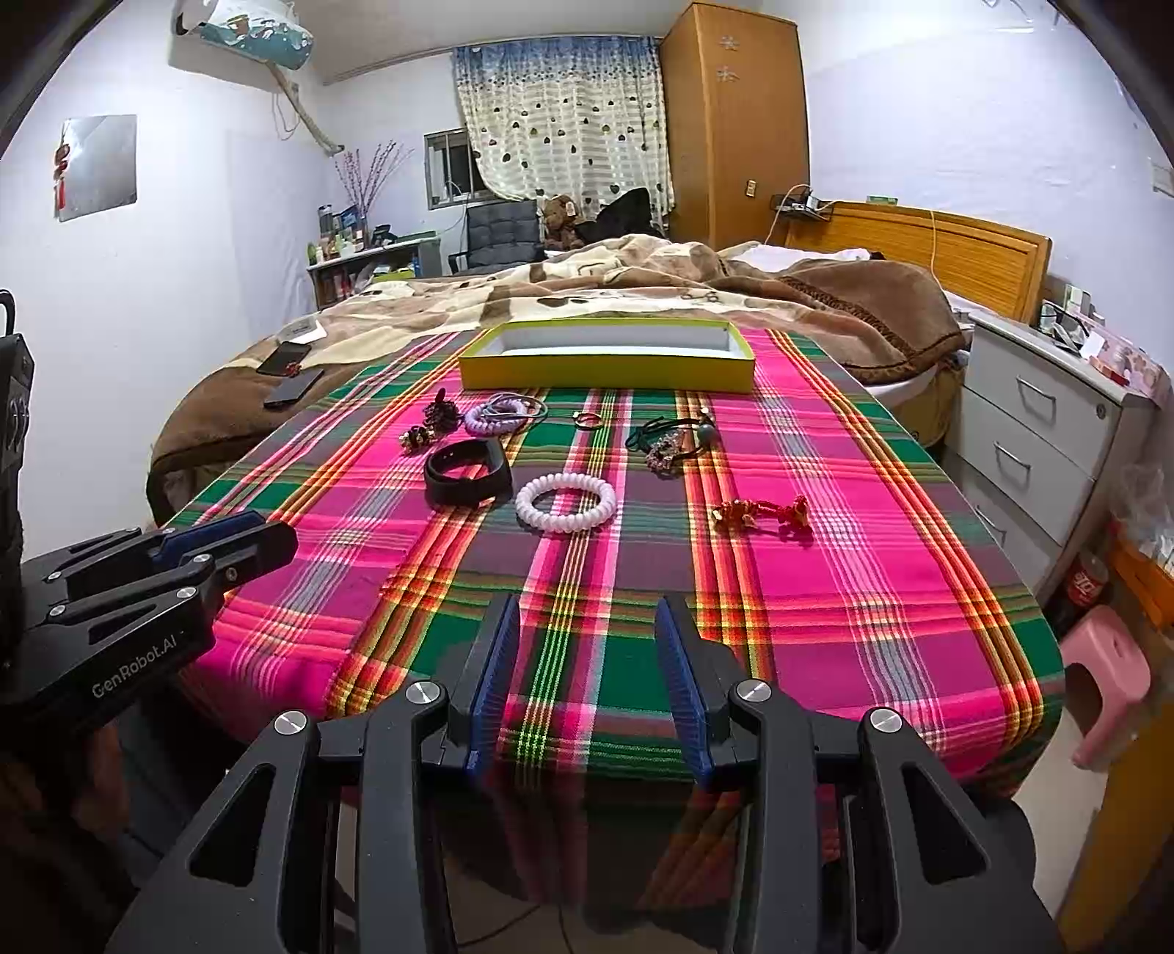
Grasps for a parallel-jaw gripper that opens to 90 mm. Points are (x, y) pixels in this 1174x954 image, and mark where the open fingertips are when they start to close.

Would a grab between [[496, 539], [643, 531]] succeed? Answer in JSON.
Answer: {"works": false, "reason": "slips"}

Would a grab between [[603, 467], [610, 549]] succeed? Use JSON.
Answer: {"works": false, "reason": "slips"}

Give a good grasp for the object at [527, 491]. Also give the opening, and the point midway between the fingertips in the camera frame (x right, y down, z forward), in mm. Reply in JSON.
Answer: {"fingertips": [[500, 510], [634, 498]], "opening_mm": 77, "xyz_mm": [-9, 7, 254]}

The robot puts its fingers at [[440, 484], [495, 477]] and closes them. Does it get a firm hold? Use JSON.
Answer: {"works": false, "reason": "too_narrow"}

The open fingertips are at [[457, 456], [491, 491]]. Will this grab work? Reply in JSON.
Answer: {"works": false, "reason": "too_narrow"}

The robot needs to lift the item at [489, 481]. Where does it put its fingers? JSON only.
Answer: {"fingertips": [[410, 487], [522, 462]]}

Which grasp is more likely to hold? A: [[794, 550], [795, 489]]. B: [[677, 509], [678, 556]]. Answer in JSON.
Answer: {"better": "A", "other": "misses"}

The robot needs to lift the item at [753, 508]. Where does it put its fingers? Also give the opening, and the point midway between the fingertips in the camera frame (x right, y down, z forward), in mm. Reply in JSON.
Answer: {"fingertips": [[704, 507], [823, 522]], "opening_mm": 68, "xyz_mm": [98, 12, 232]}

